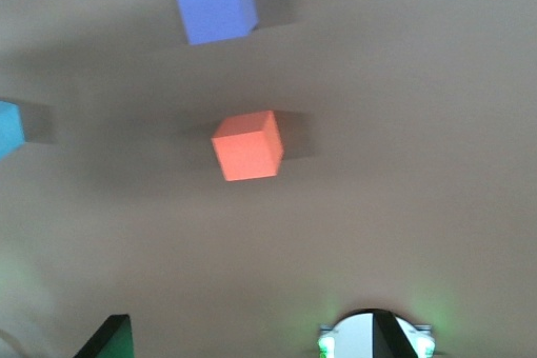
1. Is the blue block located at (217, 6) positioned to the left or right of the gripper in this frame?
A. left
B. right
A
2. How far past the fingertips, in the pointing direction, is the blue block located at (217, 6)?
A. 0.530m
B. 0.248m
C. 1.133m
B
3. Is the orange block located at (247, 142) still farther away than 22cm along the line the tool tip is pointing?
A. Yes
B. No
A
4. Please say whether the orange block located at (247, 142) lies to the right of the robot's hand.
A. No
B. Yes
A
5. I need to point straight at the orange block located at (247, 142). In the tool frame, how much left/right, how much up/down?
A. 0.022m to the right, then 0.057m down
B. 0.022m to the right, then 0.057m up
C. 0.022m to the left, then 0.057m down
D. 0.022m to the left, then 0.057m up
D
